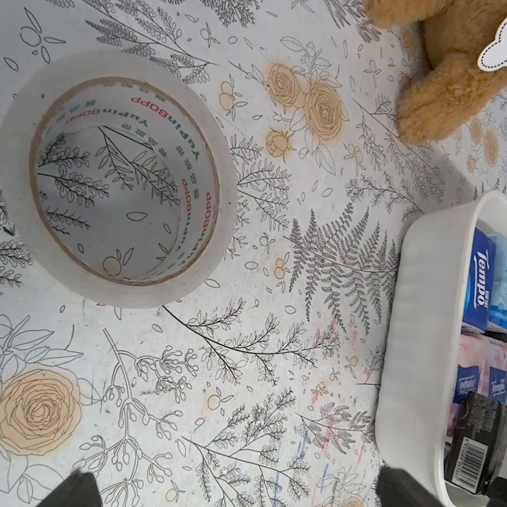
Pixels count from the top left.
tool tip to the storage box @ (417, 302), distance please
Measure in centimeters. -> 24.9
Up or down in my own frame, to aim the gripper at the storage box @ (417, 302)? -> down
